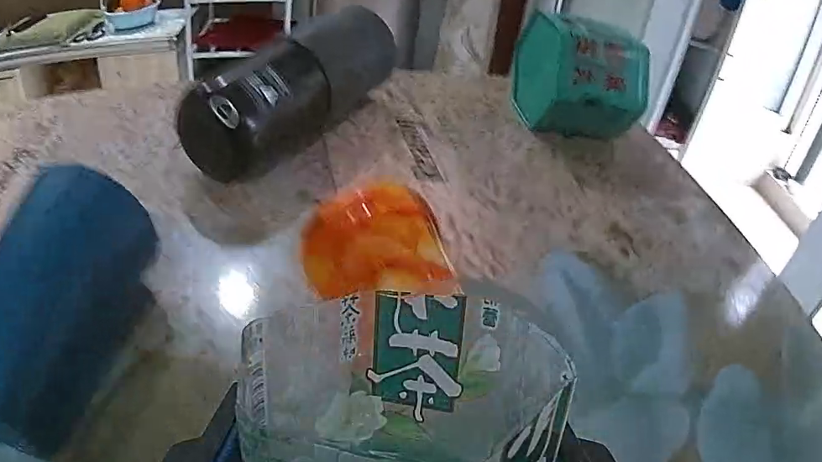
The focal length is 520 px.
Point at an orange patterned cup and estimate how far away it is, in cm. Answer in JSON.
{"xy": [372, 237], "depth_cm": 21.2}
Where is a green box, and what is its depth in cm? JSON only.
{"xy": [582, 74], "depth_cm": 37.3}
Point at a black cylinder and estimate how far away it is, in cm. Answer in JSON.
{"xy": [255, 112], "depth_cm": 29.3}
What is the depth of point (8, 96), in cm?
135.3
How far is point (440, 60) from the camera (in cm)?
151.3
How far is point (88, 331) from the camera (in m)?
0.190
